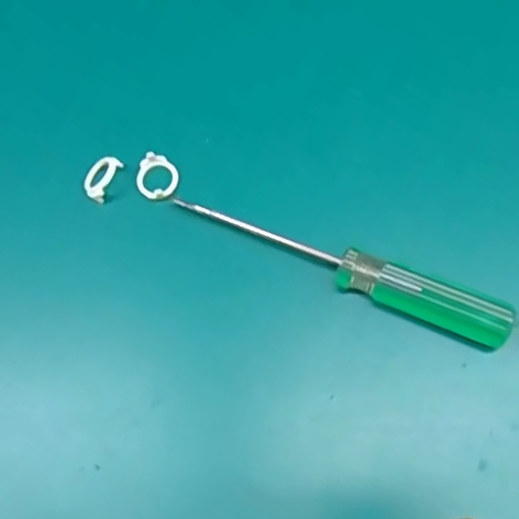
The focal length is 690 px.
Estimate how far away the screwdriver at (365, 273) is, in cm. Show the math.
Edges: (172, 200), (512, 329)
Physical span across the view ≈ 11.6 cm
Span in pixels = sqrt((512 - 172)^2 + (329 - 200)^2) = 364 px
Distance = focal length * physical span / span in pixels = 690 * 11.6 / 364 = 22.0 cm
